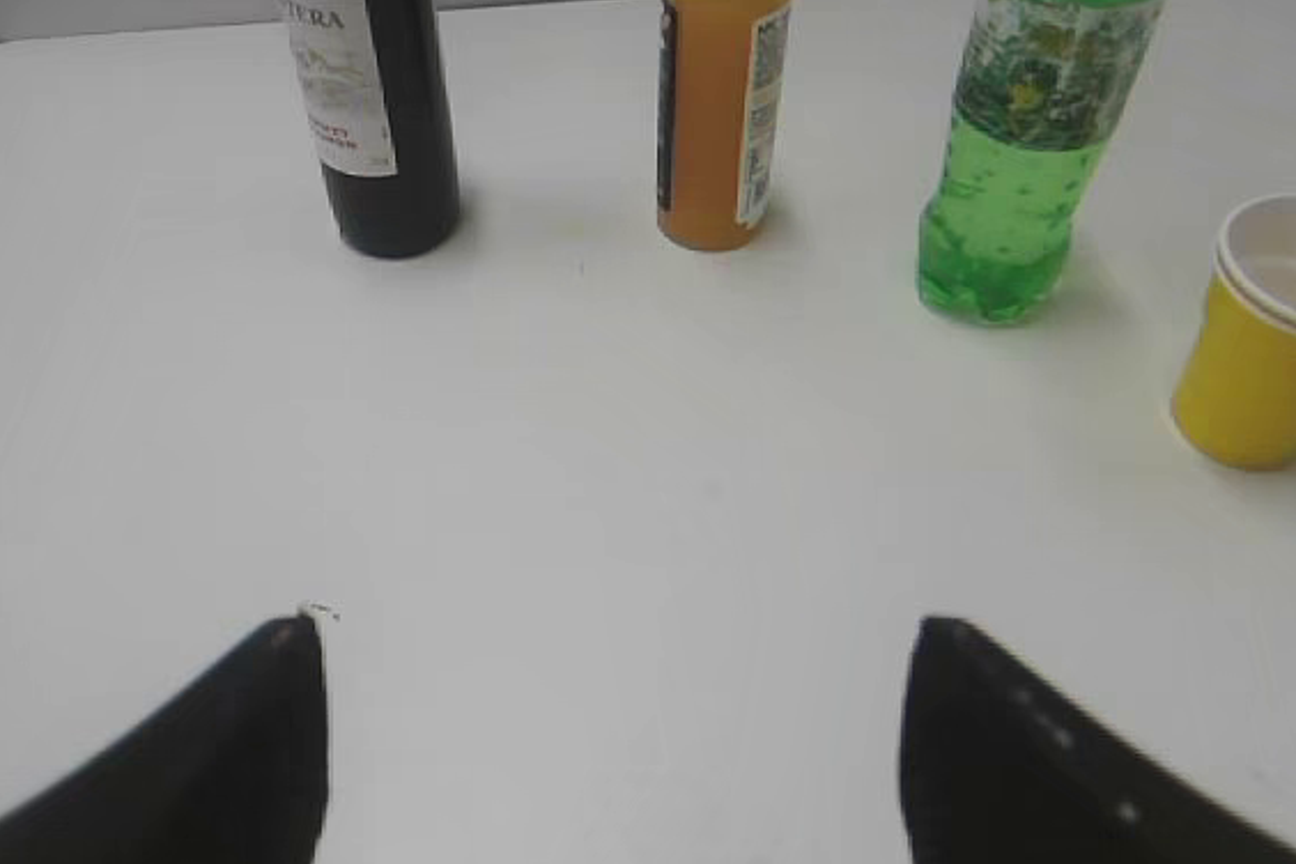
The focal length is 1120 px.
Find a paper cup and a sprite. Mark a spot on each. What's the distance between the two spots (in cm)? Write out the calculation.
Paper cup: at (1251, 357), depth ~ 38.0 cm
Sprite: at (1032, 111), depth ~ 38.2 cm
Gap across the image ~ 11.0 cm
Depth gap = 38.2 - 38.0 = 0.2 cm
Total distance = sqrt(gap across the image**2 + depth gap**2) = sqrt(11.0**2 + 0.2**2) = 11.0 cm
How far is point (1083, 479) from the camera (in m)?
0.42
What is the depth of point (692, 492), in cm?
42.0
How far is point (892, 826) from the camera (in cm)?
33.2
